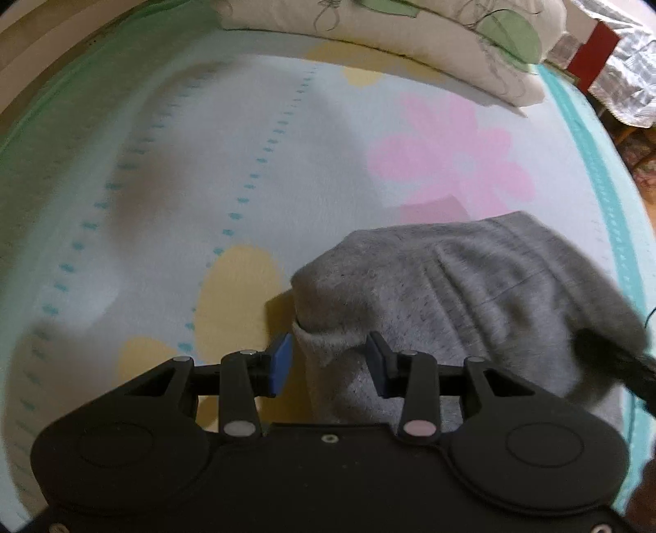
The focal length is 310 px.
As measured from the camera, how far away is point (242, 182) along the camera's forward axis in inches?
11.15

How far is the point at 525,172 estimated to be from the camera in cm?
36.8

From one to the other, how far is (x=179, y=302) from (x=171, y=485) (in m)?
0.208

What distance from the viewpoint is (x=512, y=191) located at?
13.49 inches

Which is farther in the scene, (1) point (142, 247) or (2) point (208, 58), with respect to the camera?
(2) point (208, 58)

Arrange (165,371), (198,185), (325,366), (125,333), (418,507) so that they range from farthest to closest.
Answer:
(198,185), (125,333), (325,366), (165,371), (418,507)

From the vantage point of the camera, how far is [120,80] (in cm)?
34.0

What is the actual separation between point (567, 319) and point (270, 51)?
52.9 centimetres

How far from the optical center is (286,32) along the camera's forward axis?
428 millimetres

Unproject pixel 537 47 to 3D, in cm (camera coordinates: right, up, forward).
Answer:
(35.7, 36.8, 32.8)

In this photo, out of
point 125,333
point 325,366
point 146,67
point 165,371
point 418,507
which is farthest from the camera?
point 146,67

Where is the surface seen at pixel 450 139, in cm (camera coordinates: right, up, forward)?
(16.2, 16.5, 36.3)

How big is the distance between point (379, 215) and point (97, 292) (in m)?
0.276

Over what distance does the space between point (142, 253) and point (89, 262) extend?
62 millimetres

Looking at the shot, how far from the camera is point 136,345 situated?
201 mm

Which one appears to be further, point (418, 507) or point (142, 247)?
point (142, 247)

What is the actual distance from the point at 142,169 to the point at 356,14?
40.3cm

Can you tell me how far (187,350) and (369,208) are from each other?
20.7cm

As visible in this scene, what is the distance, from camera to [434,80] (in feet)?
1.410

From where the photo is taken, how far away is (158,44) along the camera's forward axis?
39.5cm

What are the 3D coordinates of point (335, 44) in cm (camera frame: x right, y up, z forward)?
(1.0, 38.0, 43.4)

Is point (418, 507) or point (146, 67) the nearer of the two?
point (418, 507)

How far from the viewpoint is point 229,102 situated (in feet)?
1.097
